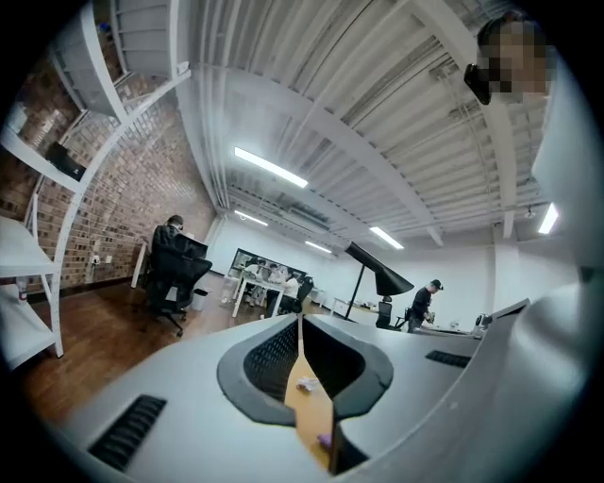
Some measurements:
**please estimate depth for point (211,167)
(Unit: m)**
2.70 metres

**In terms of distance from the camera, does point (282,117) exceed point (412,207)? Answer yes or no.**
no

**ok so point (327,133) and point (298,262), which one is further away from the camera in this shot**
point (298,262)

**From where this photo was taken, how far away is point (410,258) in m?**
3.81 metres

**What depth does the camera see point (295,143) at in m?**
2.16 metres

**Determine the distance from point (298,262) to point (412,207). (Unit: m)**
4.73 metres

